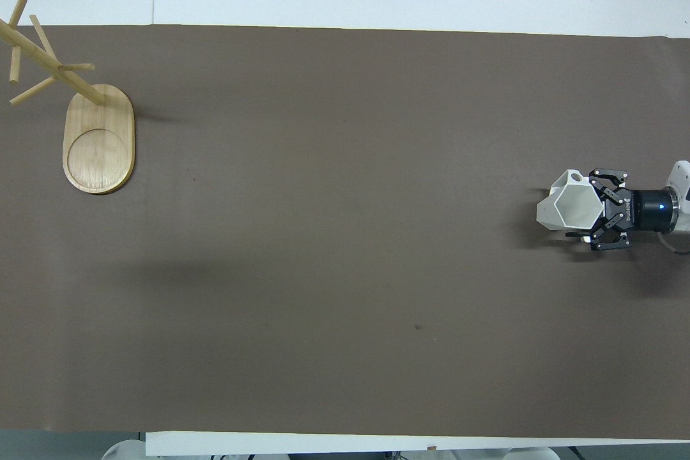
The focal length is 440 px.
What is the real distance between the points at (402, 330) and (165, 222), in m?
0.51
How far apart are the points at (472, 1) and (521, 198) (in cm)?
41.8
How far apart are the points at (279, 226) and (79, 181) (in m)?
0.40
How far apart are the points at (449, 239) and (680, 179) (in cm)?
39.9
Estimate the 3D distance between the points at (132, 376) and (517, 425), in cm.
72.9
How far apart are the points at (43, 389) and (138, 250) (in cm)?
30.7
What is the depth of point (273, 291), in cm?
84.3
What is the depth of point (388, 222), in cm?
85.4
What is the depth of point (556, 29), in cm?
88.7
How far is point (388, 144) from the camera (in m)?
0.87
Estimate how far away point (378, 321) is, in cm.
83.9
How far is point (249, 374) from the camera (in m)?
0.83
